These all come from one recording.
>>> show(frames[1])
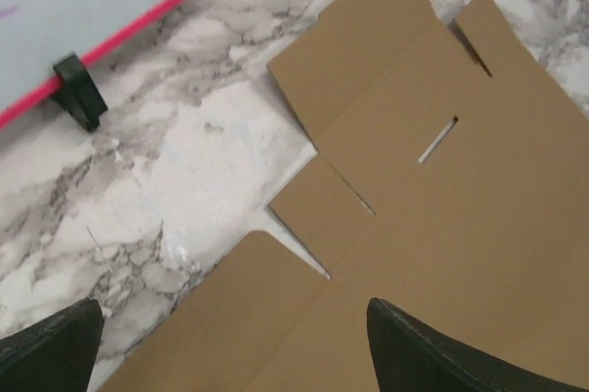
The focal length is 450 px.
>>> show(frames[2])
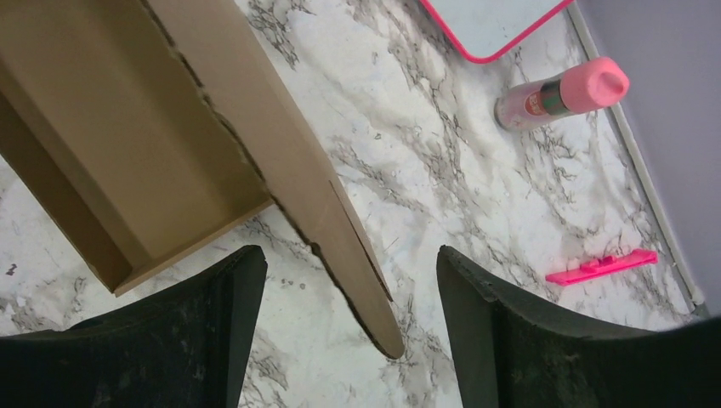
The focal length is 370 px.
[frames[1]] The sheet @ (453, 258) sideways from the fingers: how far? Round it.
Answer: Right 15 centimeters
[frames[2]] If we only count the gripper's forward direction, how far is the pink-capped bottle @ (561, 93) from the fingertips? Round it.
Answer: 21 centimeters
